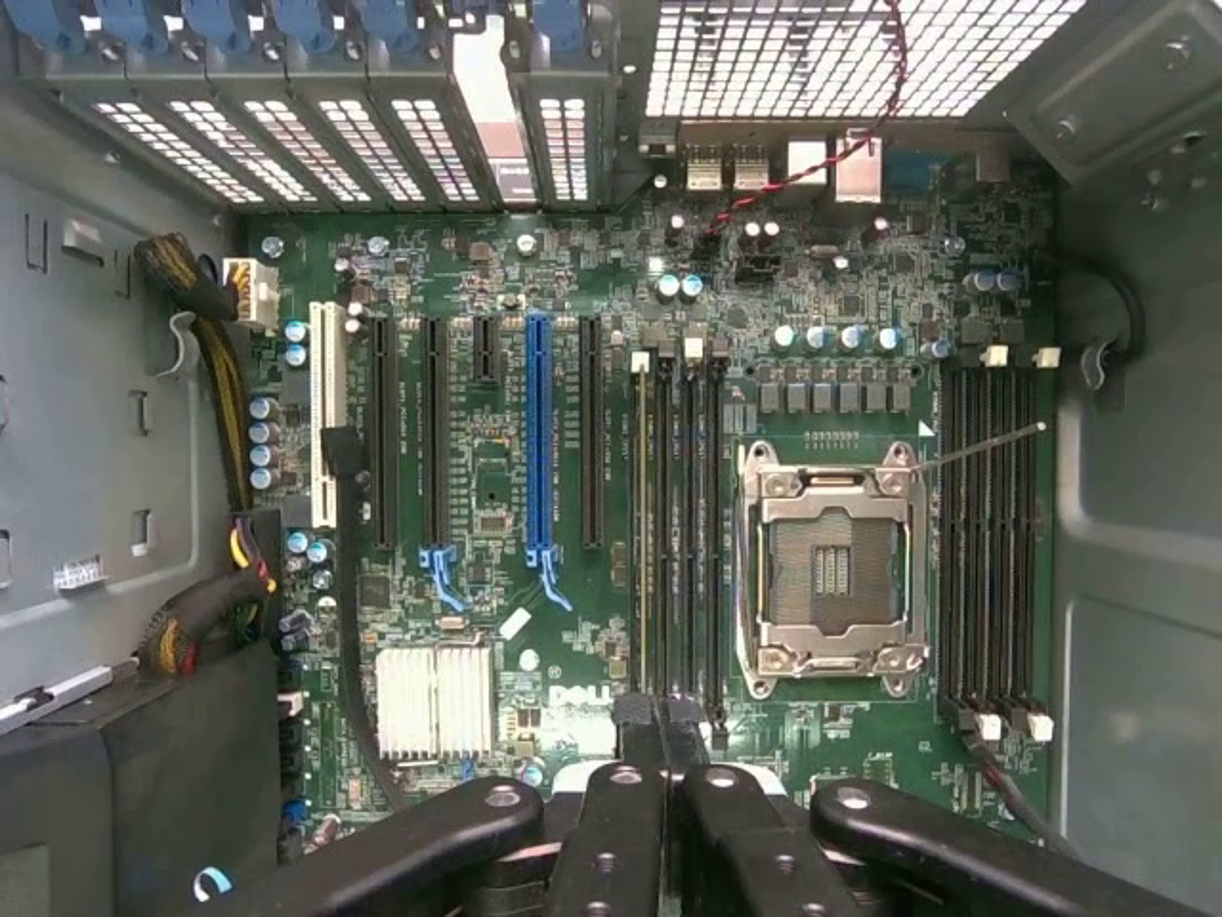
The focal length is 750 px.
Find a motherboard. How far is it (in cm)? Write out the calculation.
Position in the image: (655, 438)
Edge pixels: (257, 495), (1050, 491)
Size in pixels = √((1050 − 257)² + (495 − 491)²) = 793 px
True size ≈ 31.8 cm
Distance = focal length × true size ÷ size in pixels = 750 × 31.8 ÷ 793 = 30.1 cm
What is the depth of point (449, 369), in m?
0.298
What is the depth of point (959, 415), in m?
0.297
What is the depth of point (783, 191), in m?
0.280
